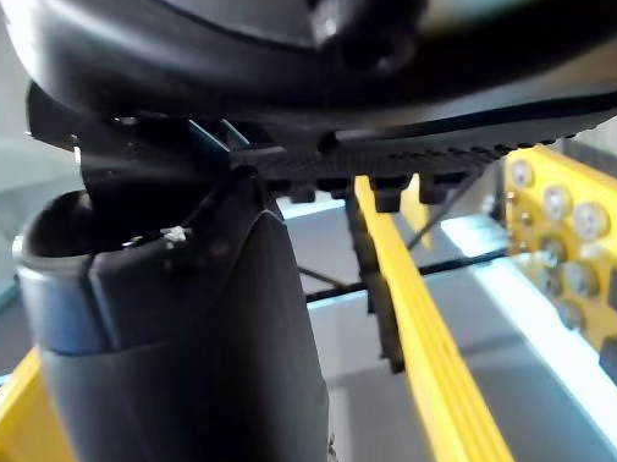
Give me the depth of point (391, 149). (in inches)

3.1 in

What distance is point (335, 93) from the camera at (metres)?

0.059 m

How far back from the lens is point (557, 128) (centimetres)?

6.9 cm

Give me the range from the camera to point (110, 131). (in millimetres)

68 mm

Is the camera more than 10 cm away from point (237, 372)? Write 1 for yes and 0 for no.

0

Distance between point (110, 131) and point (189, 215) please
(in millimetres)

23 mm

